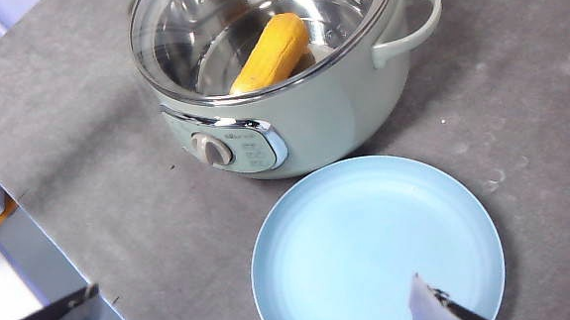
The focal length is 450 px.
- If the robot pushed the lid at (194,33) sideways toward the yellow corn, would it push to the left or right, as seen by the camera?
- Right.
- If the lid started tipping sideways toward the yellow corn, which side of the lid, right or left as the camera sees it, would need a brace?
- Right.
